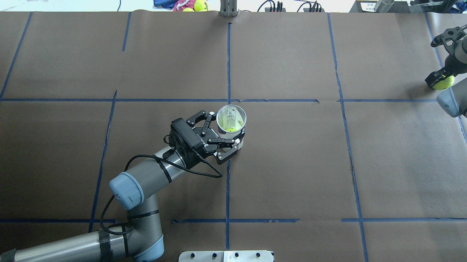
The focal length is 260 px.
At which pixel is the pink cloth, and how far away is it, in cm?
(181, 5), 115.8 cm
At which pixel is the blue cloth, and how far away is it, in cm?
(166, 4), 117.7 cm
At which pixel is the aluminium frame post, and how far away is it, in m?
(228, 8), 0.992 m
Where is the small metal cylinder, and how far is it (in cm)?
(382, 6), 107.2 cm
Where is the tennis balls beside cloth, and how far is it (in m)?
(199, 5), 1.113 m
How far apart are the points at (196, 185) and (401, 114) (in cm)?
74.2
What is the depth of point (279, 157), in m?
0.824
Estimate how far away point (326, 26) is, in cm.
102.1
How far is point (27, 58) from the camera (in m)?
0.945
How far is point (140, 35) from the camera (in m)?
0.986
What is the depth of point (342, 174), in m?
0.808
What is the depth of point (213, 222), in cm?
75.8
